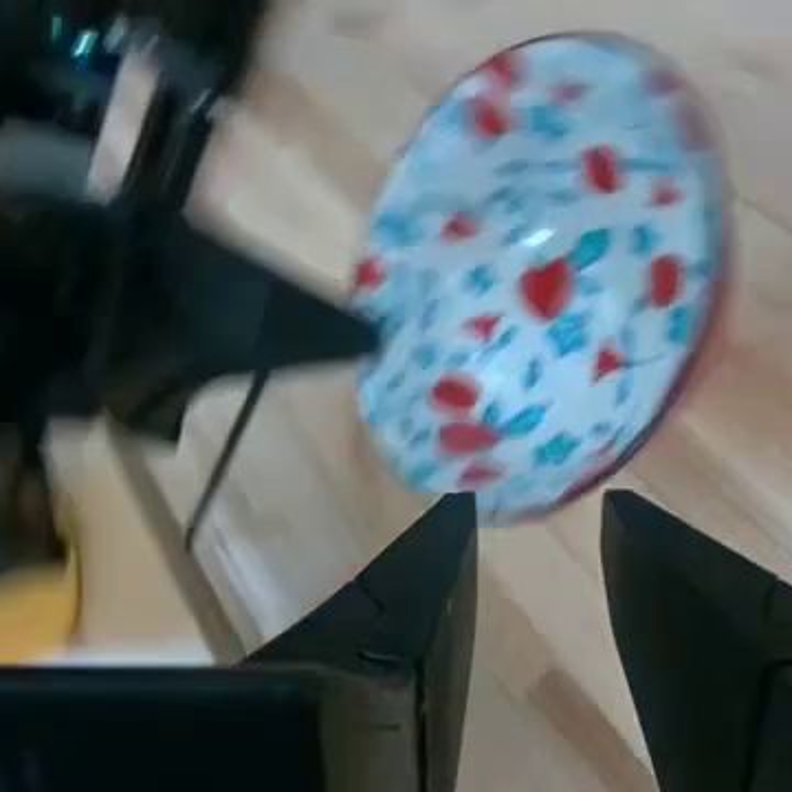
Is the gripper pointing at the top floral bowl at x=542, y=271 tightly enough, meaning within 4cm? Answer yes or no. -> yes
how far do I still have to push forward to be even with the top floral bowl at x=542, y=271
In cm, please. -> Approx. 12.1cm.
